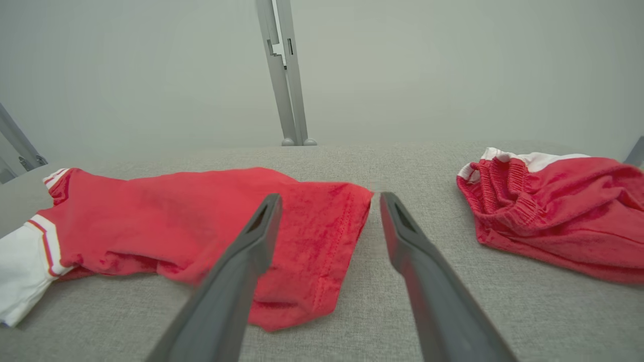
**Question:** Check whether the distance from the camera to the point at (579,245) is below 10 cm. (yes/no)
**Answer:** No.

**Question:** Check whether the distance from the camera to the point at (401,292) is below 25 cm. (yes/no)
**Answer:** Yes.

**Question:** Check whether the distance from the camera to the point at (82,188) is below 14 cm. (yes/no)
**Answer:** No.

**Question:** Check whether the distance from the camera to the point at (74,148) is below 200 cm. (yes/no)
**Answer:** Yes.

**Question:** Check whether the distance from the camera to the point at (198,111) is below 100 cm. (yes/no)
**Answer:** Yes.

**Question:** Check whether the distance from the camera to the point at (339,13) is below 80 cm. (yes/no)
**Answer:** Yes.

